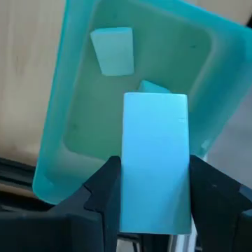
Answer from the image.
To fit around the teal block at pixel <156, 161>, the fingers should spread 1.1 inches.
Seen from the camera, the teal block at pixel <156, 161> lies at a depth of 3.7 inches.
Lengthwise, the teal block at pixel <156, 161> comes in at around 2.3 inches.
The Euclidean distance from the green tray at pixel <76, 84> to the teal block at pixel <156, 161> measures 5.3 inches.
